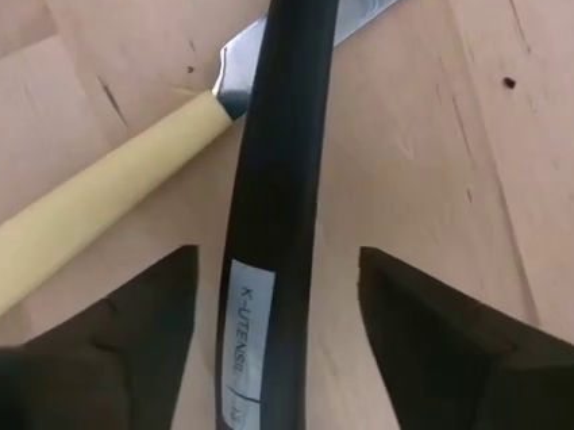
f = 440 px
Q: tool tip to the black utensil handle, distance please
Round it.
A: 1 inch
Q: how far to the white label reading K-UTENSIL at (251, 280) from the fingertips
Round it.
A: 1 inch
